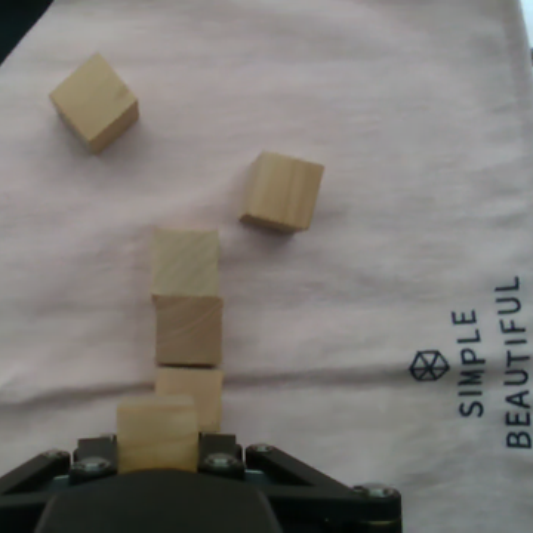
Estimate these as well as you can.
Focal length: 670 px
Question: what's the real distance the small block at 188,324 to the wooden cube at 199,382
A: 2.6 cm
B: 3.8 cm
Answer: A: 2.6 cm

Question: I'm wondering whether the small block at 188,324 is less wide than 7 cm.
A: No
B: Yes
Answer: B: Yes

